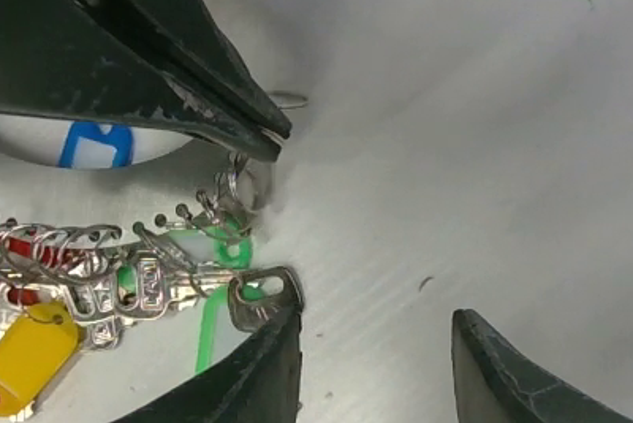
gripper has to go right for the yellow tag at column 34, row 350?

no

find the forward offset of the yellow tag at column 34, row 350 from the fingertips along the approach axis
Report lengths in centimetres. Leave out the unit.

2.7

